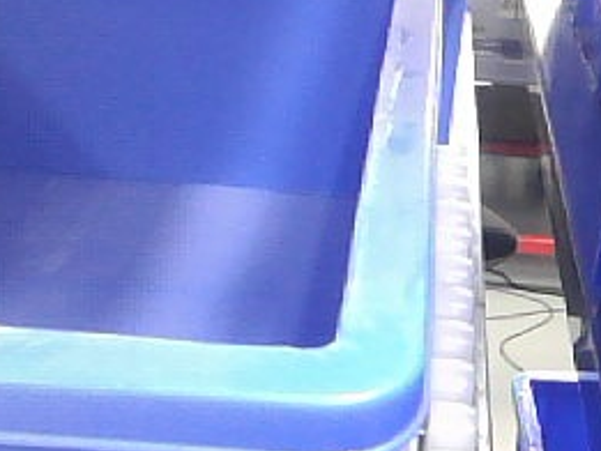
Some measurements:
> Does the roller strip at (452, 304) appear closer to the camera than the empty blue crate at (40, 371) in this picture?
no
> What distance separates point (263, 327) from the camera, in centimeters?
approx. 53.2 centimeters
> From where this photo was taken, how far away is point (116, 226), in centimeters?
approx. 60.5 centimeters
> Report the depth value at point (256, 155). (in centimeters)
approx. 64.1 centimeters
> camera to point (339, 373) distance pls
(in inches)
approx. 7.8 inches
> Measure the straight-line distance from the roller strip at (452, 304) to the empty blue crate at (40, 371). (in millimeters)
approx. 410 millimeters
